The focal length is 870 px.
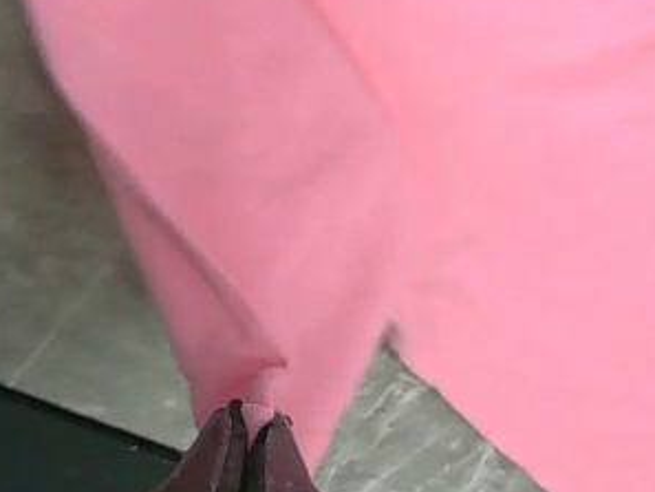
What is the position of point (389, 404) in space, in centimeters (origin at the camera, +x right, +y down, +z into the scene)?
(2.6, 6.9, 36.9)

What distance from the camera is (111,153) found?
0.257 meters

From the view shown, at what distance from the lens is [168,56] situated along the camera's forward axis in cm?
25.5

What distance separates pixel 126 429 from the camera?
30.7 cm

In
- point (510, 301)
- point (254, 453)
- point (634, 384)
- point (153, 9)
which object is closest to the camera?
point (254, 453)

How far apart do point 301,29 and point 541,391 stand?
0.735 feet

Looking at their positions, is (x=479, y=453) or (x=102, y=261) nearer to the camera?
(x=102, y=261)

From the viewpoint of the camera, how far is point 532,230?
364 millimetres

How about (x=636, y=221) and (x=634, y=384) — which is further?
(x=634, y=384)

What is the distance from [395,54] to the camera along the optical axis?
0.296 meters

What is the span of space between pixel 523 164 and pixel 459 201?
0.031m

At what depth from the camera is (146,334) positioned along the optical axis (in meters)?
0.294

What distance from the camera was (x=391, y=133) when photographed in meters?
0.307

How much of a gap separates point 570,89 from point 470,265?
0.253 ft

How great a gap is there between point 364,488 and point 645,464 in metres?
0.191

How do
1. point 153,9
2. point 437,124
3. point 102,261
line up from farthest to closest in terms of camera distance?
point 437,124, point 102,261, point 153,9

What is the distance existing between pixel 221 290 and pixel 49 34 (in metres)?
0.097

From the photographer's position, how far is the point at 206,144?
0.892 feet

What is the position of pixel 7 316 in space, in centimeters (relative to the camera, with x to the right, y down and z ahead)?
(-10.0, 2.2, 26.6)

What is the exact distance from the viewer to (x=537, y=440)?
16.97 inches

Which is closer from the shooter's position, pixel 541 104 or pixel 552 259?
pixel 541 104

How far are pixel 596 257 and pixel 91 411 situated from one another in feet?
0.754

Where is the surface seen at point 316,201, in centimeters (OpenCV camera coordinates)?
(-0.4, -1.5, 30.1)
